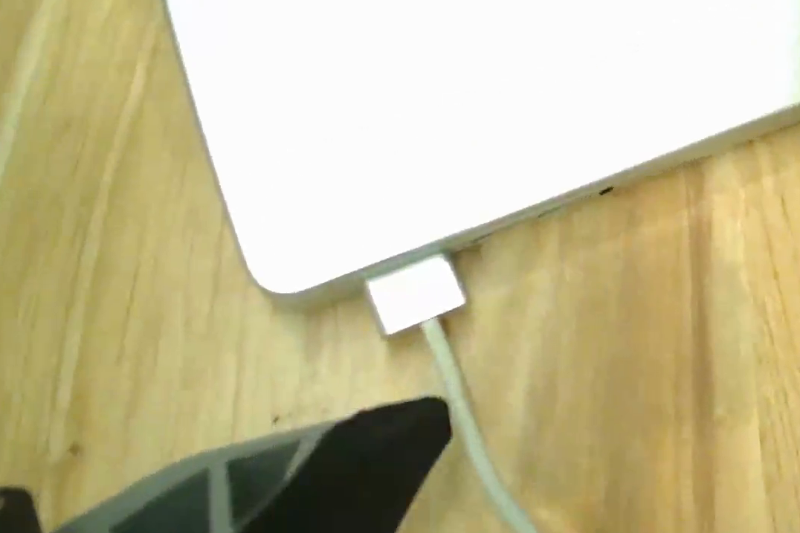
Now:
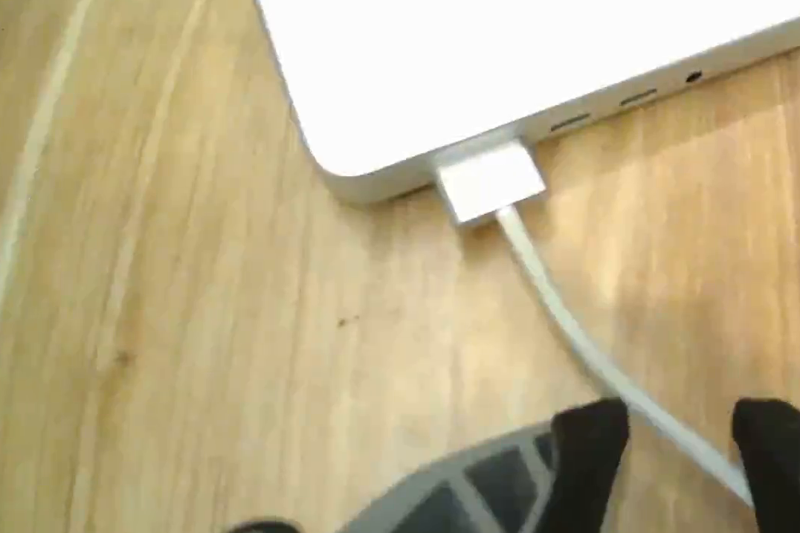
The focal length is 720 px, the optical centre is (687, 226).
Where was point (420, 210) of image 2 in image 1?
[349, 312]
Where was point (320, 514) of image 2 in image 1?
out of view
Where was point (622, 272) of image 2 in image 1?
[532, 374]
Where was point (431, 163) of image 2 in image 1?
[360, 277]
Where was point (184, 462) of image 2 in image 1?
out of view
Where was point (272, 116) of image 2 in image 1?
[207, 215]
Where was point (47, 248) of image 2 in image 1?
out of view
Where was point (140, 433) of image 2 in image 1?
hidden
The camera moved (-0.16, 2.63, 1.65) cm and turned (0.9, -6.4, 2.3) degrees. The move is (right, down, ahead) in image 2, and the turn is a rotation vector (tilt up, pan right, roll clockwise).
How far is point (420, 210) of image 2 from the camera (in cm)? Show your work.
In image 1: (349, 312)
Lens distortion: too large to triangulate
Estimated depth ≈ 14.0 cm
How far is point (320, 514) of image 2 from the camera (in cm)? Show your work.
In image 1: out of view, so can't triangulate
Estimated depth ≈ 11.6 cm
